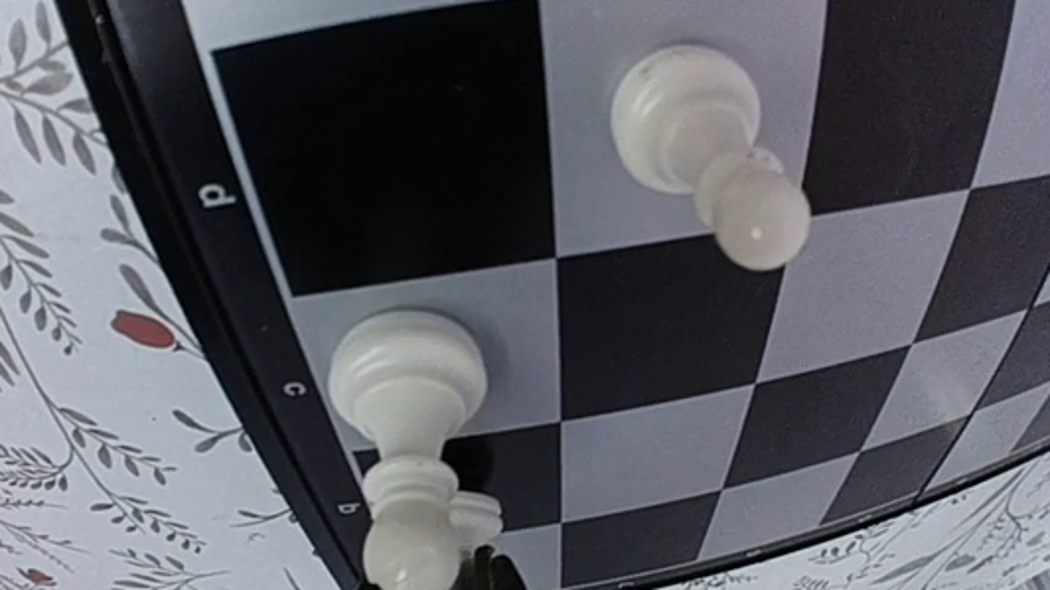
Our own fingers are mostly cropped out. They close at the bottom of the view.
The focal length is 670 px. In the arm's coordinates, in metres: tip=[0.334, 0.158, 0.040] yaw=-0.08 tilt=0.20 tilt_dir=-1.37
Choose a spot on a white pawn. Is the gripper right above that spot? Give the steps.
White pawn: pixel (687, 103)
Where the gripper would land: (430, 496)
Gap right in the picture ≈ 0.025 m
Gap up in the picture ≈ 0.072 m
Picture right, in the arm's axes = (cos(yaw), sin(yaw)) = (cos(-0.08), sin(-0.08)) = (0.997, -0.080)
Picture up, in the arm's axes = (-sin(yaw), cos(yaw)) = (0.080, 0.997)
Move = gap right · picture right + gap up · picture up = 0.025 · (0.997, -0.080) + 0.072 · (0.080, 0.997) = (0.031, 0.070) m
New position = tip + move = (0.334, 0.158) + (0.031, 0.070) = (0.365, 0.228) m
Distance to move = √(0.031² + 0.070²) = 0.077 m
Lined up (within 0.02 m)? 0.077 ≥ 0.02, so no
